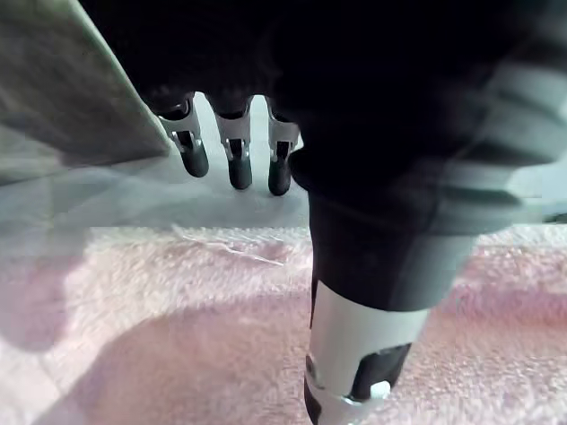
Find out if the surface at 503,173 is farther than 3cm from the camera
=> yes
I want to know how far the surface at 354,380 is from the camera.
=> 6.9cm.
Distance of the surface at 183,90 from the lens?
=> The depth is 9.1cm.
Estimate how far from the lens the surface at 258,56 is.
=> The camera is 6.8cm from the surface at 258,56.
